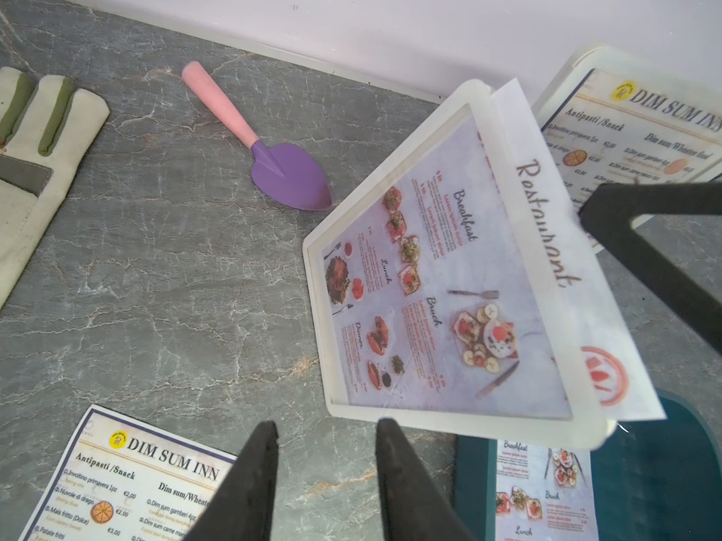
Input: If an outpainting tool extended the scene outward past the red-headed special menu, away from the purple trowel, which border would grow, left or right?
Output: right
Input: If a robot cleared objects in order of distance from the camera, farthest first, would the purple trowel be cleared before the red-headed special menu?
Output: yes
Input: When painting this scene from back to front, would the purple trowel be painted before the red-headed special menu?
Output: yes
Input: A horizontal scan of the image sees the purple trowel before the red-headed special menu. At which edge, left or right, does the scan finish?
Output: right
